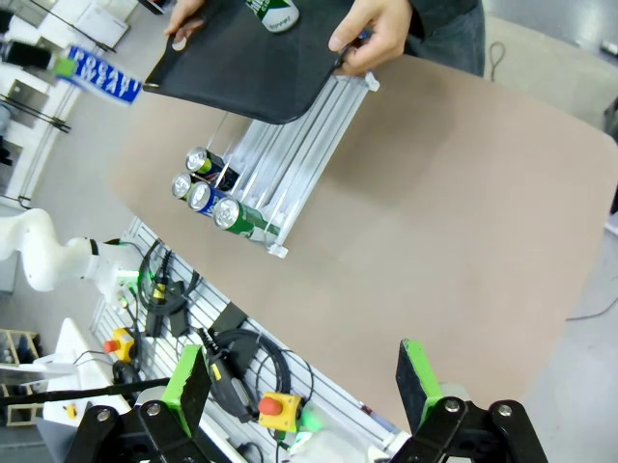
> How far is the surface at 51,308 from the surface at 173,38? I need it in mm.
3399
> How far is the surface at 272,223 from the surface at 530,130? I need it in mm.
491
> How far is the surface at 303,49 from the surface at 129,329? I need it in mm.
941
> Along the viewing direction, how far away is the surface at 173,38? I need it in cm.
55.1
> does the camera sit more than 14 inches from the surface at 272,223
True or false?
true
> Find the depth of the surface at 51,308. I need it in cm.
279.6
